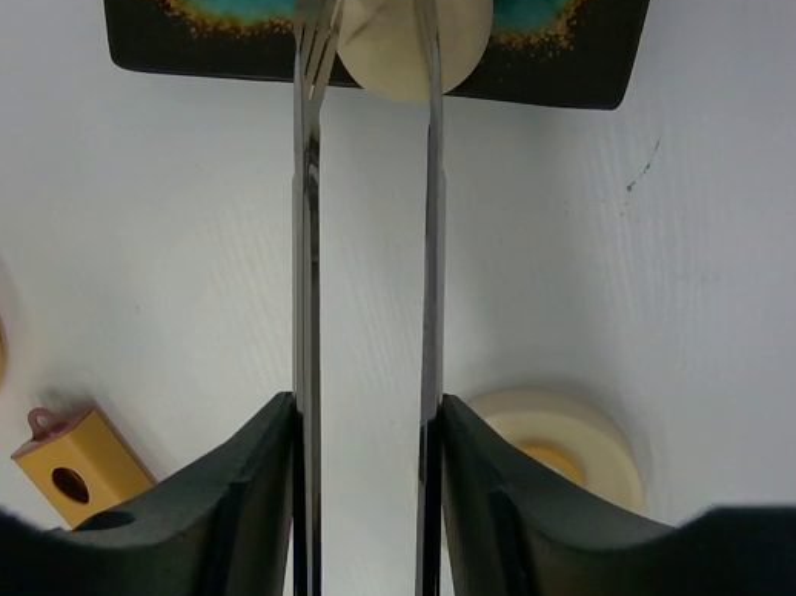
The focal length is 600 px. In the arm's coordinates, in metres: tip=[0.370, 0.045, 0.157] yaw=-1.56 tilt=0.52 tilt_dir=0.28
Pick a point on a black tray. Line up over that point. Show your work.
Black tray: pixel (570, 9)
Spot straight below the gripper: (417, 257)
Error right in the picture ≈ 0.057 m
Error up in the picture ≈ 0.101 m
Picture right, in the arm's axes = (cos(yaw), sin(yaw)) = (cos(-1.56), sin(-1.56)) = (0.011, -1.000)
Picture up, in the arm's axes = (-sin(yaw), cos(yaw)) = (1.000, 0.011)
Move = error right · picture right + error up · picture up = 0.057 · (0.011, -1.000) + 0.101 · (1.000, 0.011) = (0.102, -0.056) m
Goal = tip + move = (0.370, 0.045) + (0.102, -0.056) = (0.472, -0.011) m
Length of the move = √(0.102² + (-0.056)²) = 0.116 m
Already lined up (within 0.02 m)? 0.116 ≥ 0.02, so no
